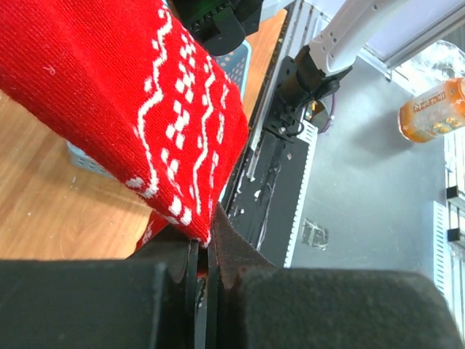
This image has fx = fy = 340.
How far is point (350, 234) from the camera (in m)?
0.632
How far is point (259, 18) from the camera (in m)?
0.268
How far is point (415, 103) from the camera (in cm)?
77.8
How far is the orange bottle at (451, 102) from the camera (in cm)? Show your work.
Actual size ≈ 10.2 cm
Edges: (444, 82), (461, 127)
Apparent size = sqrt((461 - 444)^2 + (127 - 82)^2) = 48 px
Depth = focal length * actual size / apparent size = 340 * 10.2 / 48 = 72.2 cm
